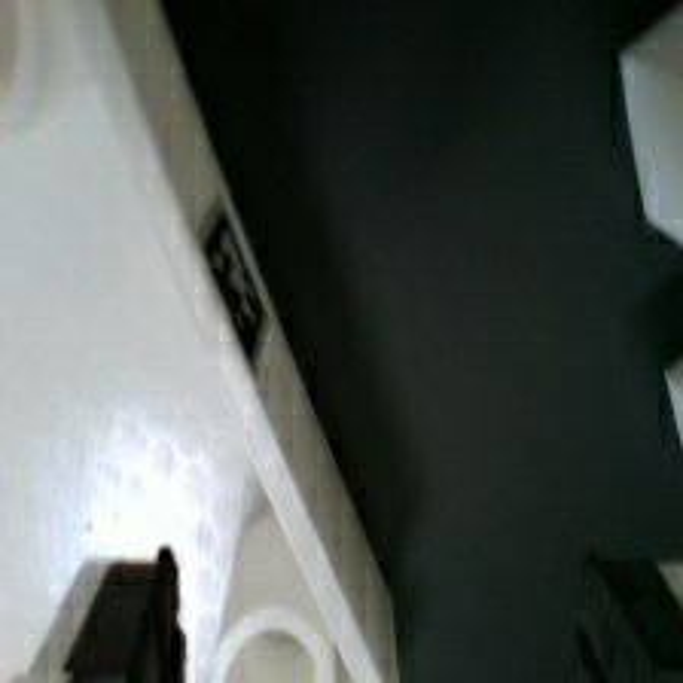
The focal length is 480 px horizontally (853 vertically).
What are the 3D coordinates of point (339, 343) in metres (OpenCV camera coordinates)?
(-0.002, 0.001, 0.145)

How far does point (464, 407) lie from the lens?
15.1 centimetres

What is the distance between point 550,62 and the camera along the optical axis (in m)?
0.129

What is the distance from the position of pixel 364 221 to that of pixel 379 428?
0.038 meters

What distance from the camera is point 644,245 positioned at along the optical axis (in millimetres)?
141

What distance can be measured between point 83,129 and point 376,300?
0.084 m

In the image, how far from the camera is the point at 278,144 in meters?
0.132

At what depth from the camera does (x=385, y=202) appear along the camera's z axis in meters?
0.136

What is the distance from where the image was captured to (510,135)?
13.3cm

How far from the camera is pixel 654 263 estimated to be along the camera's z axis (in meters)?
0.142

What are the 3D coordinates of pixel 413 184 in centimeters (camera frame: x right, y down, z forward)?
(1.9, -2.4, 13.5)

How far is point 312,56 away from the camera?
0.419 ft

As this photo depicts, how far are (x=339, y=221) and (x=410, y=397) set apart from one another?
0.039 meters

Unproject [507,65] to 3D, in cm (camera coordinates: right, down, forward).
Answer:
(4.3, -4.1, 12.9)

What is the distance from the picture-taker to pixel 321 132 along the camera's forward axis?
5.19 inches

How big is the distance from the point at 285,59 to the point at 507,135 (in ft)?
0.203
